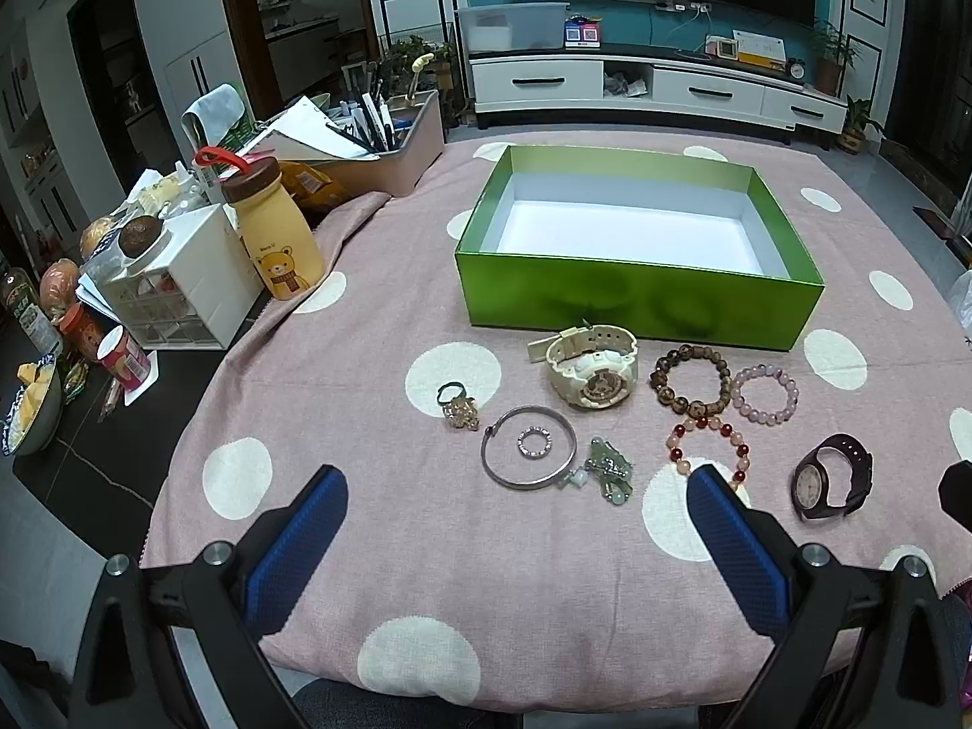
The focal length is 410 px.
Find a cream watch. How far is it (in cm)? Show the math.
Pixel: (591, 361)
Edge pixels: (548, 372), (636, 363)
Span in the image = √((636 - 548)² + (372 - 363)²) = 88 px
Actual span ≈ 5.8 cm
Depth = focal length · actual span / span in the image = 410 · 5.8 / 88 = 27.0 cm
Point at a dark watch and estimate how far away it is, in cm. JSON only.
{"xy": [811, 479], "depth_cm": 20.1}
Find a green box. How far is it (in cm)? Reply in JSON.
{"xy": [561, 234], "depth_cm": 41.1}
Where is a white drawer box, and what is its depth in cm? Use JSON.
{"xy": [506, 80], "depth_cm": 159.5}
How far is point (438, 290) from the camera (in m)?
0.370
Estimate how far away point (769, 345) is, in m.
0.292
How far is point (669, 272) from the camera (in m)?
0.260
